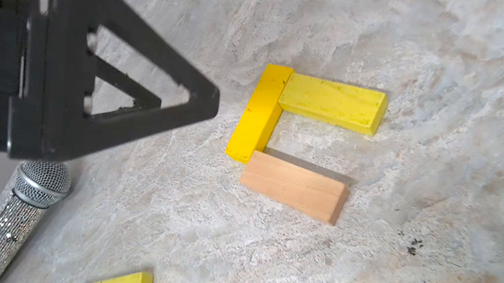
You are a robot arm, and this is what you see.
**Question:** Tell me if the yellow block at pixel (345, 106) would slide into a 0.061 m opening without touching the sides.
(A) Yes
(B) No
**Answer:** (A)

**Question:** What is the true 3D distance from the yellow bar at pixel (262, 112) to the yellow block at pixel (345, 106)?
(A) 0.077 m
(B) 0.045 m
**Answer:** (A)

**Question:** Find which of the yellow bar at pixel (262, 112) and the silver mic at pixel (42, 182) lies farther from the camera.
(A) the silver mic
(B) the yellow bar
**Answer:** (A)

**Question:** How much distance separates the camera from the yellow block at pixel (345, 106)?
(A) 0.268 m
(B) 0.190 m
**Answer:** (A)

